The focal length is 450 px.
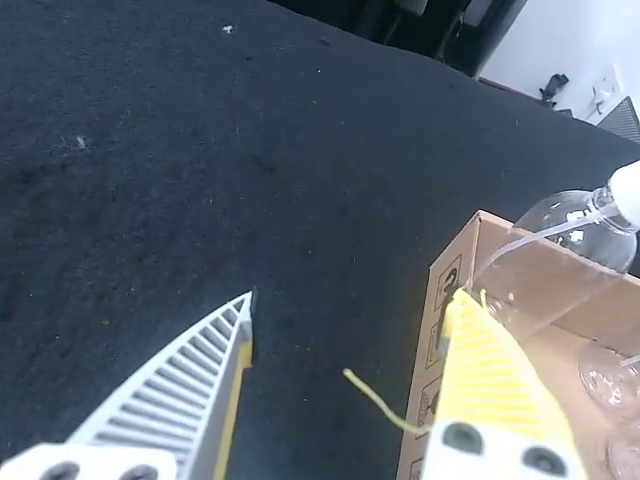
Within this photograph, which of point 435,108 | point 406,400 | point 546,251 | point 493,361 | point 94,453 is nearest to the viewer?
point 94,453

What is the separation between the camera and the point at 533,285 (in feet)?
0.608

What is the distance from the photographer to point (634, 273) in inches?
12.00

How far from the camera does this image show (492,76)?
188.8 cm

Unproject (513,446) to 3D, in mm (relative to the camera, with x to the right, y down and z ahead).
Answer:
(34, 35, 75)

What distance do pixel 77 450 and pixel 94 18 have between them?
328 millimetres

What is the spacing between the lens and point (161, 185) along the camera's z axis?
248mm

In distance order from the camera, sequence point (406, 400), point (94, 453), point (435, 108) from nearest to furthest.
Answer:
1. point (94, 453)
2. point (406, 400)
3. point (435, 108)

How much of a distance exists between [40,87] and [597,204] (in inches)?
11.43

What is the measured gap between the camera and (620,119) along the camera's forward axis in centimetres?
134.1

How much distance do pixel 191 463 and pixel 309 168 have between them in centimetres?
22.3

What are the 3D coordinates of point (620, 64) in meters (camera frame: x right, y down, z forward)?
(0.998, -0.540, 1.448)

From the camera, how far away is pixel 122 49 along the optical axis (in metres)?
0.306

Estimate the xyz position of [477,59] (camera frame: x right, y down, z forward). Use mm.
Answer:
(677, -694, 1823)

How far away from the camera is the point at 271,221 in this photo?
0.827 feet

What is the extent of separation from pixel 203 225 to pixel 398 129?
166mm

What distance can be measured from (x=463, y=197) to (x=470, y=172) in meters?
0.028

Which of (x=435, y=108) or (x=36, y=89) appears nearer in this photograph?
(x=36, y=89)

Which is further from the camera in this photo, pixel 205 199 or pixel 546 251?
pixel 205 199

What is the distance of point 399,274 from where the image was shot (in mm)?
253

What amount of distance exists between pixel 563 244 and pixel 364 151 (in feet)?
0.526

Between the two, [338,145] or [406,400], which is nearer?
[406,400]

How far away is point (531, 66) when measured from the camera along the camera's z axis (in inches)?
70.15
